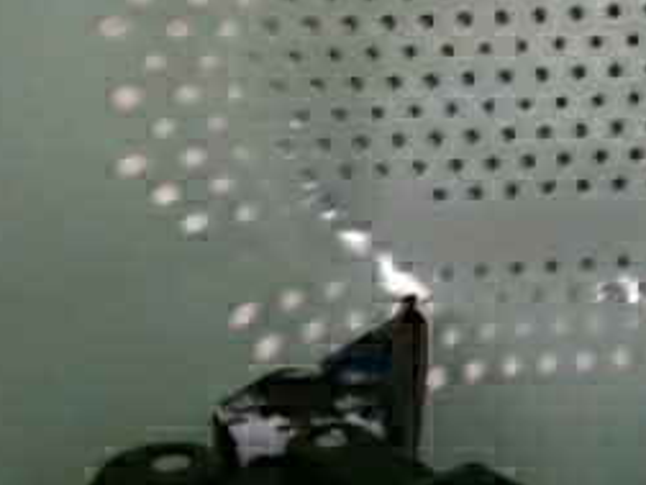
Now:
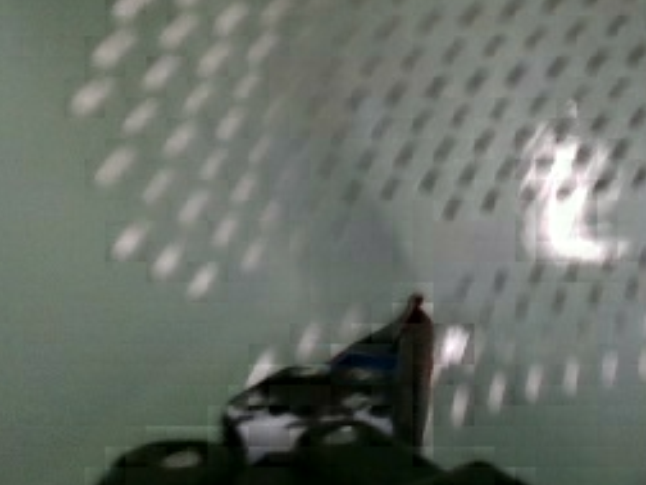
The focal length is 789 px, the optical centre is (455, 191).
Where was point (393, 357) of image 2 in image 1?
on the gripper
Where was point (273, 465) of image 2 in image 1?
on the gripper
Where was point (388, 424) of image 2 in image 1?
on the gripper
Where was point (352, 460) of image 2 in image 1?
on the gripper
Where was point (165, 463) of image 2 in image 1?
on the gripper
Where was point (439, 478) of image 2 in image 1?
on the gripper
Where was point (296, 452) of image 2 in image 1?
on the gripper
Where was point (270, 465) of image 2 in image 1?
on the gripper
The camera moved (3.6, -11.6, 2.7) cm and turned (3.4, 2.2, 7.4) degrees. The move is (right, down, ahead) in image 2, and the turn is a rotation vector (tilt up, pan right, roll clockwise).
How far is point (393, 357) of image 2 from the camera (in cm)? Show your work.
Match in image 1: it moves with the camera, so can't triangulate
Depth: about 13.0 cm
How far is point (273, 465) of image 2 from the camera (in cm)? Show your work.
Match in image 1: it moves with the camera, so can't triangulate
Depth: about 10.6 cm
